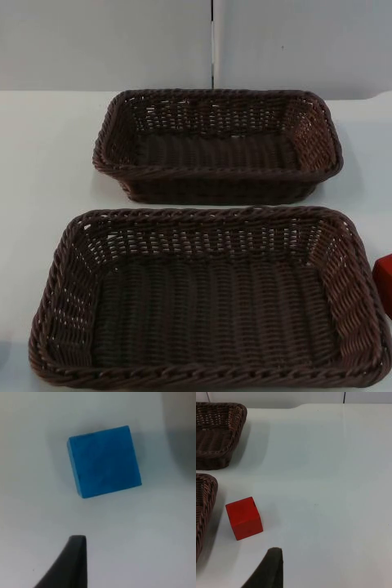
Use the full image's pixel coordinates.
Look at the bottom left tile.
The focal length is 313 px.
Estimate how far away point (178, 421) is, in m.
0.302
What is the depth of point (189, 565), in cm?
29.7
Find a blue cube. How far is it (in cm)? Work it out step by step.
Pixel: (104, 461)
Opposite edges: (97, 432), (110, 492)
Span in pixels = sqrt((110 - 97)**2 + (492 - 432)**2) = 61 px
Physical span ~ 4.7 cm
Depth = focal length * physical span / span in pixels = 313 * 4.7 / 61 = 24.1 cm
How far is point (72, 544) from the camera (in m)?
0.105
